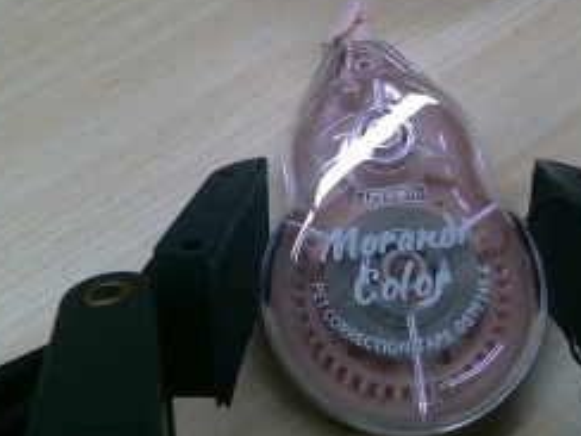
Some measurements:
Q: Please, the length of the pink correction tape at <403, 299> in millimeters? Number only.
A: 62
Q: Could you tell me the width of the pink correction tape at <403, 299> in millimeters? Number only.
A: 41
